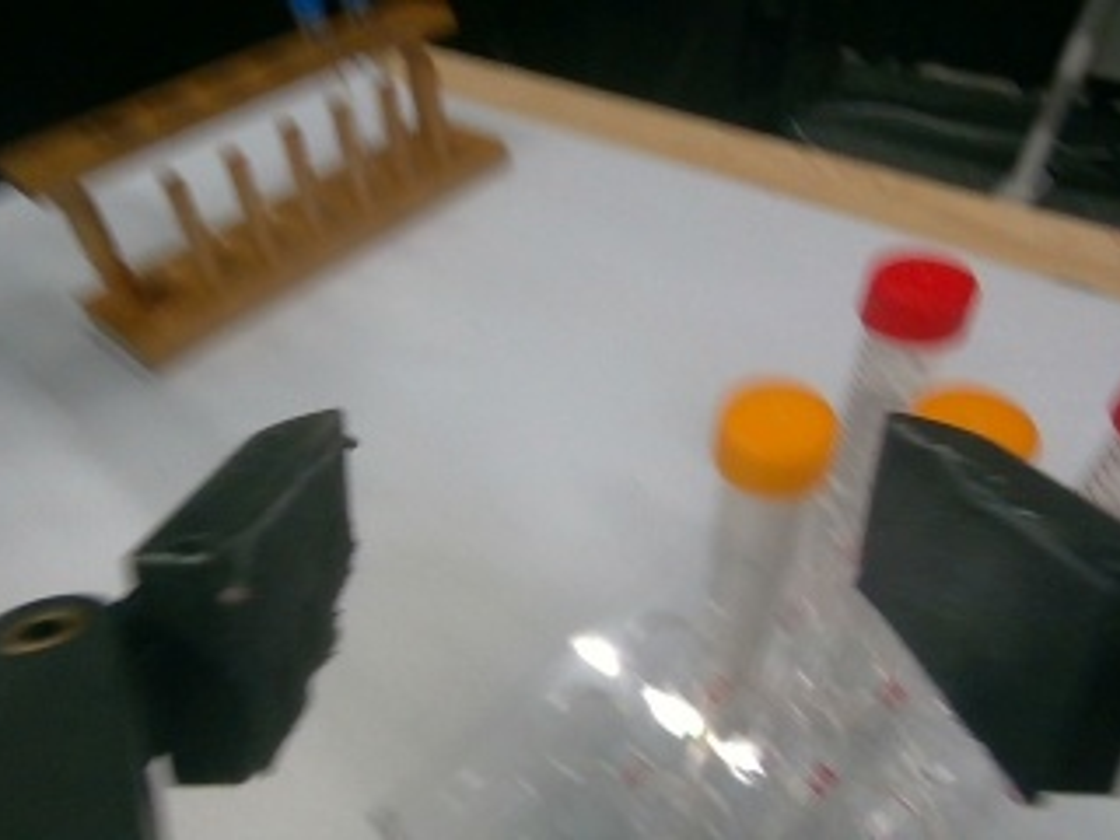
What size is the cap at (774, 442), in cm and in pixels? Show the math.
True size: about 2.1 cm
Opposite edges: (761, 496), (789, 384)
Size in pixels = sqrt((789 - 761)^2 + (496 - 384)^2) = 115 px
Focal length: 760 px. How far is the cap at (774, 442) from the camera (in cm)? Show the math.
Depth = focal length * true size / size in pixels = 760 * 2.1 / 115 = 13.9 cm
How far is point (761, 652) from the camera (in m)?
0.16
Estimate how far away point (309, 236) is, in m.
0.39
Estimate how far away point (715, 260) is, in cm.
37.8
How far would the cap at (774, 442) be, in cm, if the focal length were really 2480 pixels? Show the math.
Depth = focal length * true size / size in pixels = 2480 * 2.1 / 115 = 45.3 cm
